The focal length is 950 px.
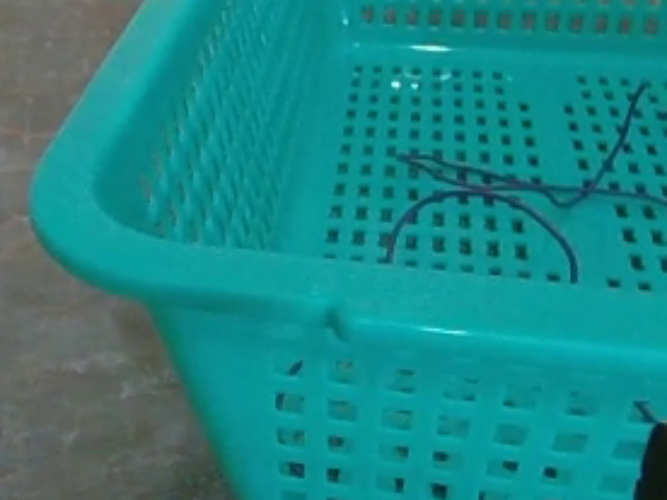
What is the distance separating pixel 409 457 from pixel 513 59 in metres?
0.295

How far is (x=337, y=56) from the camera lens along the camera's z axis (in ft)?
1.488

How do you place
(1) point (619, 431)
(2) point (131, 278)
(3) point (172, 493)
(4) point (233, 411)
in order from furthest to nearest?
(3) point (172, 493) > (4) point (233, 411) > (1) point (619, 431) > (2) point (131, 278)

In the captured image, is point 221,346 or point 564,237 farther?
point 564,237

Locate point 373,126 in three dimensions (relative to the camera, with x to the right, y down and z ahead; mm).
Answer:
(16, -52, 402)

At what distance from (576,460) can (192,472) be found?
0.105m

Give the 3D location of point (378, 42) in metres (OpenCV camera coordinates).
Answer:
(0.021, -0.101, 0.463)

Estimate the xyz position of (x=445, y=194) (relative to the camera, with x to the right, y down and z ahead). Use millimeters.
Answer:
(40, -21, 364)

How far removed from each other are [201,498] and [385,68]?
254 mm

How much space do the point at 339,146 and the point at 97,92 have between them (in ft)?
0.617

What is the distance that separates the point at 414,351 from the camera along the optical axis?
15.6cm

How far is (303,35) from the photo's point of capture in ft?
1.322

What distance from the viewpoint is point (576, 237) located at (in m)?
0.347

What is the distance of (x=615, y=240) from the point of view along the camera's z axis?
0.346 m

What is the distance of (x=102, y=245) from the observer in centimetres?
16.3

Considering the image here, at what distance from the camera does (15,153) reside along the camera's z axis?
14.89 inches

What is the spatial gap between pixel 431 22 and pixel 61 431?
0.283 meters

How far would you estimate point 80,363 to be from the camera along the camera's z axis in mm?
284

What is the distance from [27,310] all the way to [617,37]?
0.982 ft

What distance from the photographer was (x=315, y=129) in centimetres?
39.2

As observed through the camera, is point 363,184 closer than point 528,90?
Yes

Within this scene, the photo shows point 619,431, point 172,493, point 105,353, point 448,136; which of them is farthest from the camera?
point 448,136
